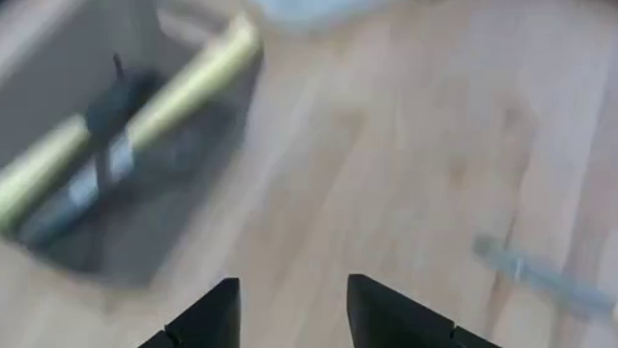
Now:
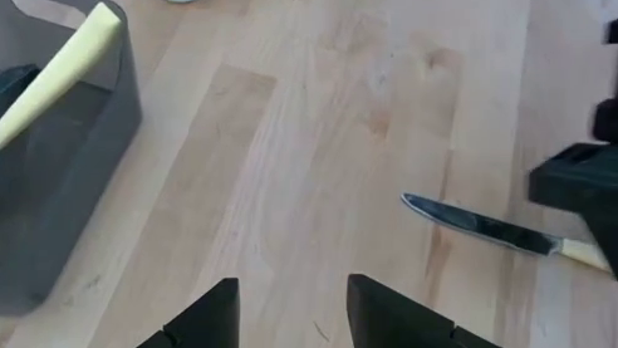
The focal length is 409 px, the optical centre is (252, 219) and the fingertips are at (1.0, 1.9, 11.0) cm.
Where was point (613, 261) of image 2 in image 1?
out of view
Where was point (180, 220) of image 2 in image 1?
[269, 234]
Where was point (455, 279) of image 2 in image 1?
[511, 323]
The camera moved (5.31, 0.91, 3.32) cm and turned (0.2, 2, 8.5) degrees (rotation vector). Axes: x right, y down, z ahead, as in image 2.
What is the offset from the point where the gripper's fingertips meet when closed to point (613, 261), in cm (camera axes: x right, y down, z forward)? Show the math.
Match in image 1: out of view, so can't triangulate
Depth by eye ≈ 22.9 cm
Right of the camera ≈ 20.6 cm
Down from the camera ≈ 2.4 cm
Offset = (right, down, depth) - fingertips = (20.6, 2.4, 22.9) - (1.0, 1.9, 11.0) = (19.6, 0.5, 11.9) cm
Between the fingers? no
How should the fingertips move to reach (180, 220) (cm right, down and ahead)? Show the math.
Match in image 1: (269, 234)
Lens distortion: small
With the camera's turn undone = (269, 234) rotated by (-0.2, -2, -8.5) degrees = (257, 234)
Parallax in x = 257 - 180 = 77 px
Pixels from centre = 257 - 252 = 5 px
Depth = (focal length * move right - pixels from centre * move ahead) / parallax = (409 * 5.31 - 5 * 3.32) / 77 = (2171.79 - 16.6) / 77 = 2155.19 / 77 = 28.0 cm
Right of the camera = (x - centre x) * depth / focal length = (180 - 252) * 28.0 / 409 = -4.9 cm
Down from the camera = (y - centre y) * depth / focal length = (220 - 219) * 28.0 / 409 = 0.1 cm
Offset = (right, down, depth) - fingertips = (-4.9, 0.1, 28.0) - (1.0, 1.9, 11.0) = (-5.9, -1.8, 17.0) cm
Between the fingers? no
